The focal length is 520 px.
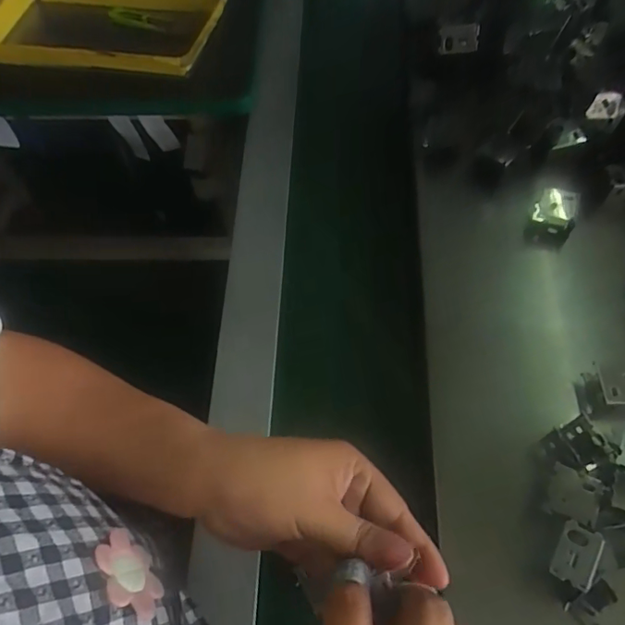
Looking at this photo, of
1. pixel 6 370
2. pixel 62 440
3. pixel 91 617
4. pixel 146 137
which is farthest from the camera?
pixel 146 137

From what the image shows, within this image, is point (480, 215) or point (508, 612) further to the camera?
point (480, 215)

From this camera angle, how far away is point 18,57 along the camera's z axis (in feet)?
1.717

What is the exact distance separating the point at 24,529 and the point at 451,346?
0.296 metres

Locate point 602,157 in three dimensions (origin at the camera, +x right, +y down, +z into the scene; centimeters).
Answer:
(23.4, -12.5, 41.8)

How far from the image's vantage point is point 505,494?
342 millimetres

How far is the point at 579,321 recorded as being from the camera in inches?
15.57

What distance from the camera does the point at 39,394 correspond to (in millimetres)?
300

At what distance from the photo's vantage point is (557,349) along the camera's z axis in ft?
1.276

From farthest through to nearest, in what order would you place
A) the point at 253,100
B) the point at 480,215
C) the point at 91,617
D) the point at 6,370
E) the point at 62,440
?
1. the point at 253,100
2. the point at 480,215
3. the point at 6,370
4. the point at 62,440
5. the point at 91,617

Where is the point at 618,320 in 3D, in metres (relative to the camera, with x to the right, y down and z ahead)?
(0.231, 0.006, 0.391)

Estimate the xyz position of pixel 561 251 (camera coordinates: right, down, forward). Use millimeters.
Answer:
(200, -48, 414)

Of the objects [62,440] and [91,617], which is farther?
[62,440]

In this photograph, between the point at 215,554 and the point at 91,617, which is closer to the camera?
the point at 91,617

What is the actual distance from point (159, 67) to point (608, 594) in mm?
547

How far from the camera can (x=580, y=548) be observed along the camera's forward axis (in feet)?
0.965

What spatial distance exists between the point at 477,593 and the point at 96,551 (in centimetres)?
23.8

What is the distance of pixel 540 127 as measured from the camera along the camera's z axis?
0.422 metres

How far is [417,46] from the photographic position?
560 millimetres

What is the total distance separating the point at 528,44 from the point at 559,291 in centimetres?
20.7

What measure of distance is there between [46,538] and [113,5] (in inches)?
22.85

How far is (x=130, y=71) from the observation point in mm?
521

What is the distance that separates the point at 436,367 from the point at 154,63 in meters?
0.387
